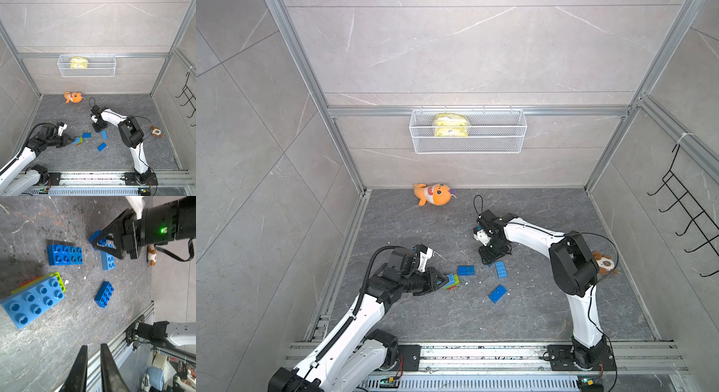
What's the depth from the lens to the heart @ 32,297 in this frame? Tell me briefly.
12.4 centimeters or so.
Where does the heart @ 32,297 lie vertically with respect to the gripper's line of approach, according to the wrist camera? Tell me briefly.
Jog 2.4 centimeters up.
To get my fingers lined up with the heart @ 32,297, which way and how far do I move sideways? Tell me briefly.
Estimate: 6.9 centimeters to the left.
